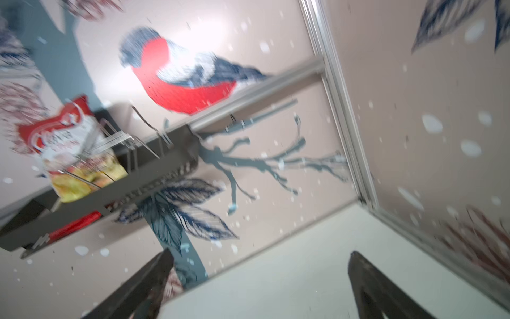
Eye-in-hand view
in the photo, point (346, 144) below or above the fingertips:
Above.
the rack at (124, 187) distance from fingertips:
0.319 metres.
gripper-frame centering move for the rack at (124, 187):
0.231 metres to the left; 0.097 metres down.
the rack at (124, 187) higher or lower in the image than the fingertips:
Higher.
